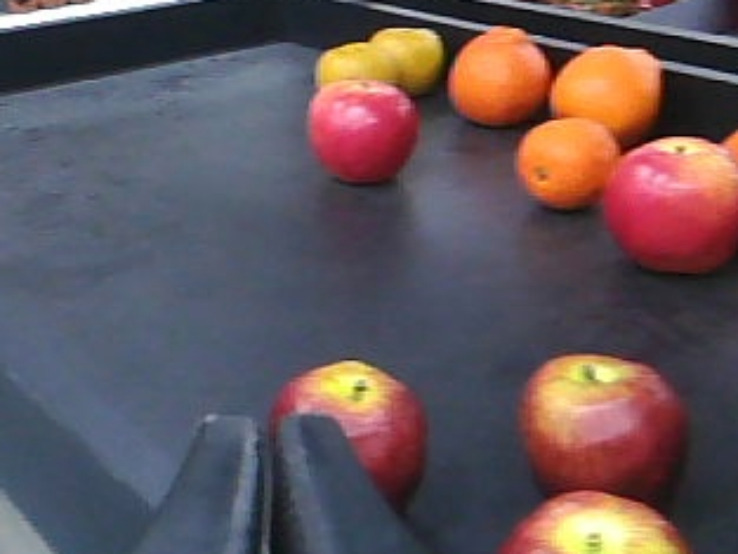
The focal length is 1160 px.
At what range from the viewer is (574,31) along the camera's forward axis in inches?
50.49

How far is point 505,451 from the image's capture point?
635 millimetres

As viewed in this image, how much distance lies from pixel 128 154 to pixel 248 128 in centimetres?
13.7

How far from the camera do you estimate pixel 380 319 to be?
77.9 cm

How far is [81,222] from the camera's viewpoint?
3.076 ft

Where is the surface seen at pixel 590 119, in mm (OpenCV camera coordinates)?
(194, -140, 1048)

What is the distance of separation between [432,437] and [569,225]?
1.078 feet

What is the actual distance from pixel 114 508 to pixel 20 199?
0.54 metres

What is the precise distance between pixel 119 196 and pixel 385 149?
0.23m

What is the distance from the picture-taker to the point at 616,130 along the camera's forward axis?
104.7cm

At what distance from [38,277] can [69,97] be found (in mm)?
495

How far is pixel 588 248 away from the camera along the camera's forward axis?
2.909 ft

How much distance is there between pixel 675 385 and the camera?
27.58 inches

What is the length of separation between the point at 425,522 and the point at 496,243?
0.35 metres

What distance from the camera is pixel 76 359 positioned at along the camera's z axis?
2.390 feet

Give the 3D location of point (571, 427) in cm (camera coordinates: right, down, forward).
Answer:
(8.9, 6.7, 53.5)

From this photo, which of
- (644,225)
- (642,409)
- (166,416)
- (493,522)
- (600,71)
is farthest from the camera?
(600,71)

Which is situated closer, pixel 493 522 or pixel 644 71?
pixel 493 522

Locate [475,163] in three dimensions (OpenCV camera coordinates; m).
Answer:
(0.095, -0.102, 1.064)

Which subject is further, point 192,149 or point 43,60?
point 43,60

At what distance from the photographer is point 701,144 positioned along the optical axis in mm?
829

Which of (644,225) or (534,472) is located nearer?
(534,472)

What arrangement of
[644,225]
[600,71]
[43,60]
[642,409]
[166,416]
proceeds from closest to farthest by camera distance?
[642,409]
[166,416]
[644,225]
[600,71]
[43,60]
